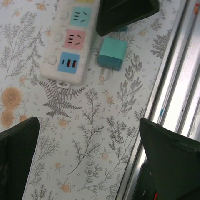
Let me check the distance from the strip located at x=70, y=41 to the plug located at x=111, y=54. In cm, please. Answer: Roughly 7.5 cm.
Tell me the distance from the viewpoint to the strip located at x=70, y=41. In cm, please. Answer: 28.2 cm or so.
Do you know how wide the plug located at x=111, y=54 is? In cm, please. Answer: Roughly 4.2 cm.
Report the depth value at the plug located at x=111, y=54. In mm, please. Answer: About 269 mm from the camera.
